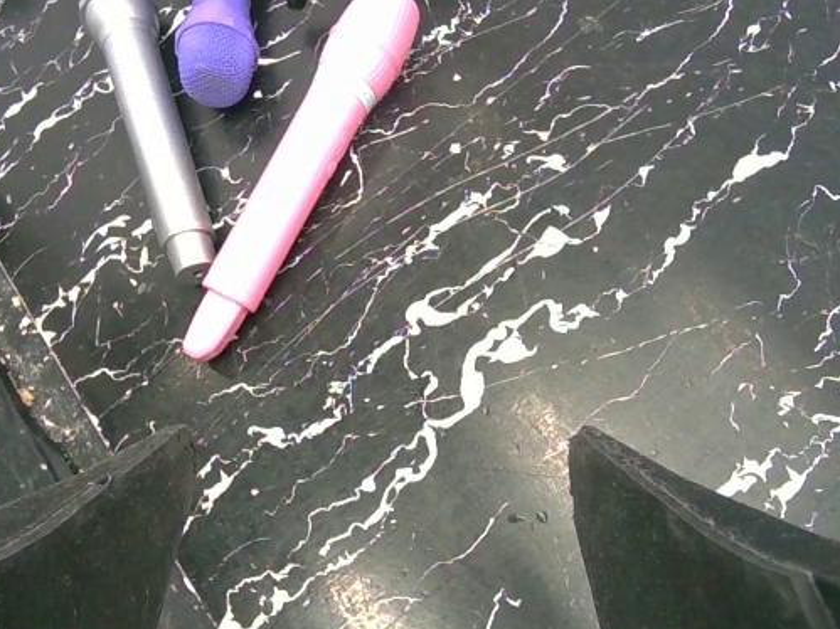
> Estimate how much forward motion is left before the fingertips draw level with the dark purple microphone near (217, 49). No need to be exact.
roughly 30 cm
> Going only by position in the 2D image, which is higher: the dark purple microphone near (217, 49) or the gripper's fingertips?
the dark purple microphone near (217, 49)
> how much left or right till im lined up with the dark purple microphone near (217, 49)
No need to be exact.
10 cm to the left
